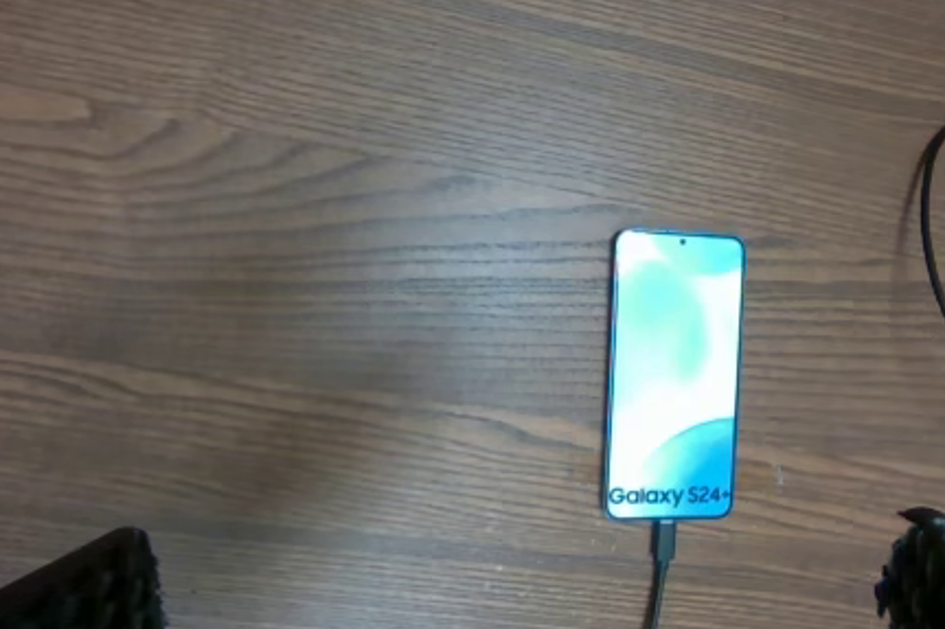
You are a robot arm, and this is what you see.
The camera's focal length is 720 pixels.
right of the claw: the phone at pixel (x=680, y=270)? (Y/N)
Y
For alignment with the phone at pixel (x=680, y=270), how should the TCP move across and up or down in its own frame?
right 0.096 m, down 0.075 m
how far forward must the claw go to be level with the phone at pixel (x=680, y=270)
around 0.287 m
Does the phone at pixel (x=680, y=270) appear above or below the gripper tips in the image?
above
